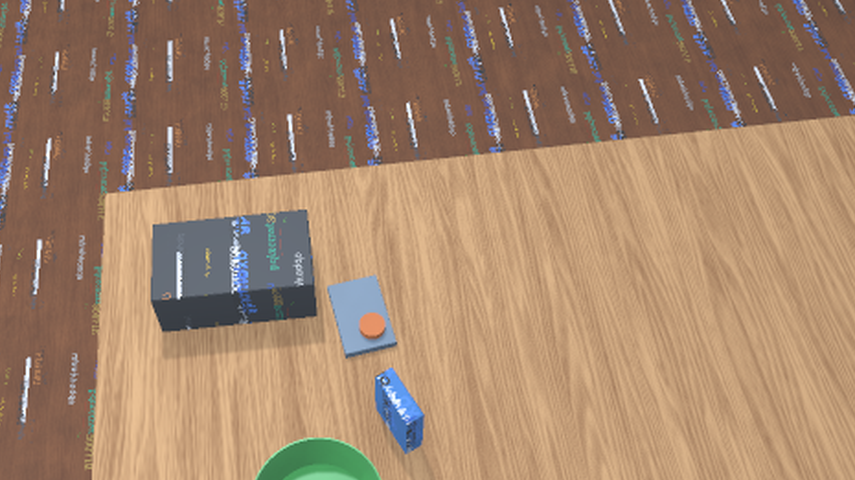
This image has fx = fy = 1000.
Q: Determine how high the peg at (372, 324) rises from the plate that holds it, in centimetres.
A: Approx. 0.7 centimetres.
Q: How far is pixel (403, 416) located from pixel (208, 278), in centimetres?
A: Approx. 21.9 centimetres.
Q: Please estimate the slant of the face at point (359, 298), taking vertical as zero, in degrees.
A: Approx. 90°.
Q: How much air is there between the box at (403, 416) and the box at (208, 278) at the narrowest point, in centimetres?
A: Approx. 10.7 centimetres.
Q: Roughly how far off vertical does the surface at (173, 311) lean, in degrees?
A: Approx. 0°.
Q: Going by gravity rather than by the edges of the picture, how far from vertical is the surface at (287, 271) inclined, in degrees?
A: Approx. 90°.
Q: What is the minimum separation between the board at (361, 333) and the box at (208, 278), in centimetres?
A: Approx. 1.2 centimetres.
